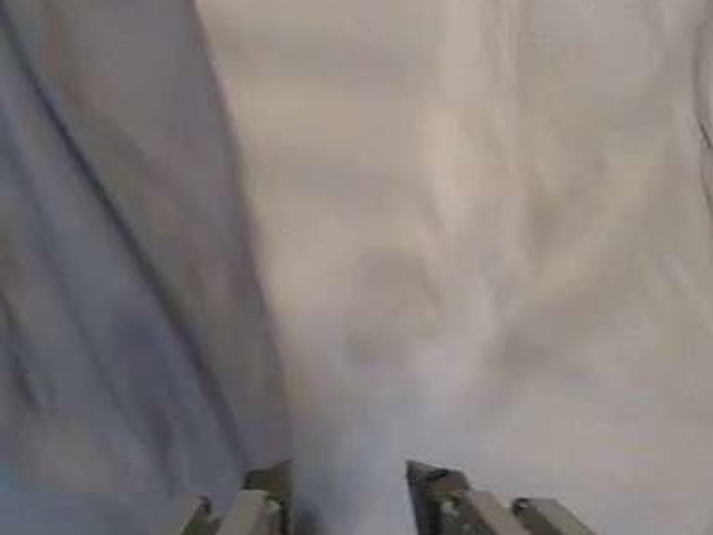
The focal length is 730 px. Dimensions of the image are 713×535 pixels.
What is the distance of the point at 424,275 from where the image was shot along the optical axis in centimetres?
32.2

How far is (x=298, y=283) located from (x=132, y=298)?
0.069 metres

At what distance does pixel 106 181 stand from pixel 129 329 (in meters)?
0.065

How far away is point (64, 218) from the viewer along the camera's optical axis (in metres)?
0.274

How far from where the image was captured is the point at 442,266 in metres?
0.327

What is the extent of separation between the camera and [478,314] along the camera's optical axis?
327 mm

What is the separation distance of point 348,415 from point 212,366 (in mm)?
59

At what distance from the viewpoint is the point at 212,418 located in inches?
11.44

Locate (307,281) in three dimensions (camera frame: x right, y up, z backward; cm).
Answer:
(-2.0, -0.6, -29.7)

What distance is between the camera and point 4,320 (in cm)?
27.0

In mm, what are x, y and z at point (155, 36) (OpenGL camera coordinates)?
(-86, 98, -311)

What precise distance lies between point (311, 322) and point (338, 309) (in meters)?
0.014

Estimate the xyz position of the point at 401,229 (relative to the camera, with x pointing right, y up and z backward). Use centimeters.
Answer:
(2.0, 1.6, -32.4)

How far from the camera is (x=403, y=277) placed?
31.8 centimetres

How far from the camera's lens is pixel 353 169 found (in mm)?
323

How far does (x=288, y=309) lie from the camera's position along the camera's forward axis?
0.949 feet

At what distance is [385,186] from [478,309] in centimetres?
6.9

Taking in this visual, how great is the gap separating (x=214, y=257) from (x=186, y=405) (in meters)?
0.062
